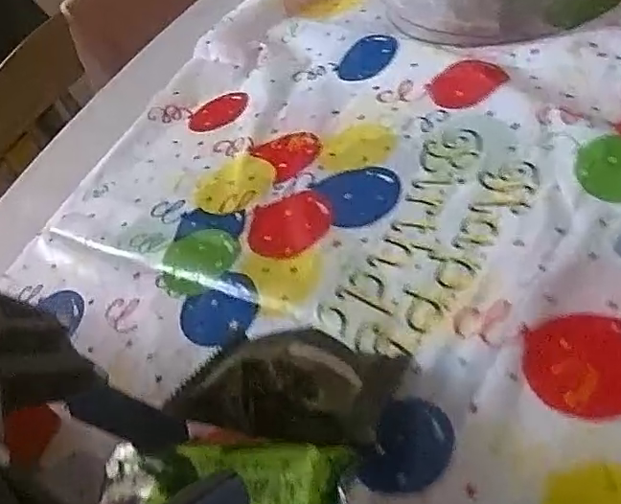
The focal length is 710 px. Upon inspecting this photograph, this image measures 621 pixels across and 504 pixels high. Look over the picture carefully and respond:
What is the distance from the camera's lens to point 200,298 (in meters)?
0.348

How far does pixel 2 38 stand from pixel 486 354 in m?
1.870

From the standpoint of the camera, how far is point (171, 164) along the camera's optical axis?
0.455m

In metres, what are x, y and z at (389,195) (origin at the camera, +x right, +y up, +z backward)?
(0.037, 0.027, -0.339)

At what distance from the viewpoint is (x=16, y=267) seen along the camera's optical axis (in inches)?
18.05

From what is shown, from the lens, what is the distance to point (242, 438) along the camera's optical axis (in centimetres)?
25.5

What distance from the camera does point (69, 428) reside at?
330mm

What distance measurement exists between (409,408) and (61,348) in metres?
0.133

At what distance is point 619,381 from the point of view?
0.221 metres

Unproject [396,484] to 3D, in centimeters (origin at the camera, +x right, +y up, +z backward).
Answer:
(2.7, -7.9, -23.3)

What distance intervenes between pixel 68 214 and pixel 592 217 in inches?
13.52

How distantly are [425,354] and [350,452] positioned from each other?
0.054 meters

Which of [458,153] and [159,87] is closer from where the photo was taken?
[458,153]

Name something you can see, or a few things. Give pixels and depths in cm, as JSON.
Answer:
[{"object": "black packet", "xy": [291, 388], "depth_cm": 24.3}]

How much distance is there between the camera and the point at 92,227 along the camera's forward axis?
0.442 meters

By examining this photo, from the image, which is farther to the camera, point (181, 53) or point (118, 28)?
point (118, 28)

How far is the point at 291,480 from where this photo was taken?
231mm
